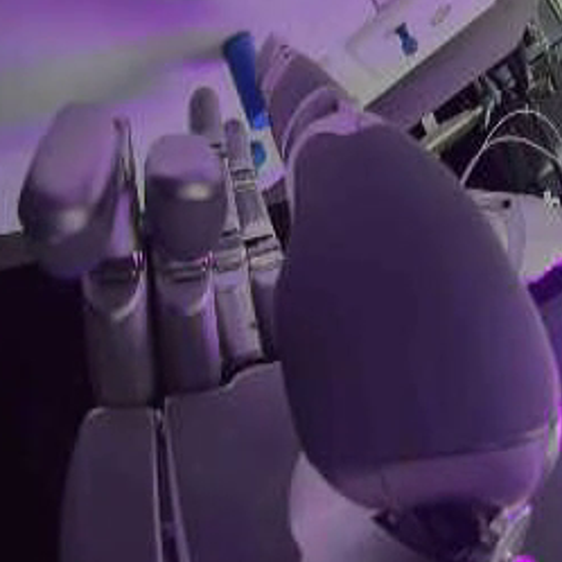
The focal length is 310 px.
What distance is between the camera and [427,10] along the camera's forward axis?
18.3 centimetres

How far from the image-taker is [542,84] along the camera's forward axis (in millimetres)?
1018

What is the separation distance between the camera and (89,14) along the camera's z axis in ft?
0.28

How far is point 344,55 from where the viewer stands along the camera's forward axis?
202 millimetres

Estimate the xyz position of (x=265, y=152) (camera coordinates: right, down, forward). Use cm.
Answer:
(-1.8, -10.6, 30.4)

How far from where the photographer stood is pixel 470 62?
0.40 m

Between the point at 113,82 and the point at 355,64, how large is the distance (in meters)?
0.19

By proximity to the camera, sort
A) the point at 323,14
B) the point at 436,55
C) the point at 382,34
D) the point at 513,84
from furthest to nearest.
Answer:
the point at 513,84, the point at 436,55, the point at 382,34, the point at 323,14

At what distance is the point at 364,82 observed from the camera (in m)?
0.27

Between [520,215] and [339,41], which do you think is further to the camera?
[520,215]

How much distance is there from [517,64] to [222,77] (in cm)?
92.5

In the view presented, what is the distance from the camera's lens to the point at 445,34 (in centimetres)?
25.1

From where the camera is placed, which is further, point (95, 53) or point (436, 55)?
point (436, 55)

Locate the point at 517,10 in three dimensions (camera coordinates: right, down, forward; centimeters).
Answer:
(35.8, -30.6, 28.2)

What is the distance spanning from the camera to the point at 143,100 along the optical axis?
14.3cm

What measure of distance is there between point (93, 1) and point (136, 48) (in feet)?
0.10

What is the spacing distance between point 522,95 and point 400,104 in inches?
23.47

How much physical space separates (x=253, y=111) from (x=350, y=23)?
4.26 inches

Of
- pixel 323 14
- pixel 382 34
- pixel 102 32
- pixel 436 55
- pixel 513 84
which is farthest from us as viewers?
pixel 513 84

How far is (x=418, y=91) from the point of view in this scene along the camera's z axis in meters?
0.40

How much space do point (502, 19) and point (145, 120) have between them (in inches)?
18.66

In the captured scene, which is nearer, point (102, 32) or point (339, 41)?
point (102, 32)

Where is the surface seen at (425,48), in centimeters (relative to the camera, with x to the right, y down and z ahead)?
(15.5, -19.4, 25.7)
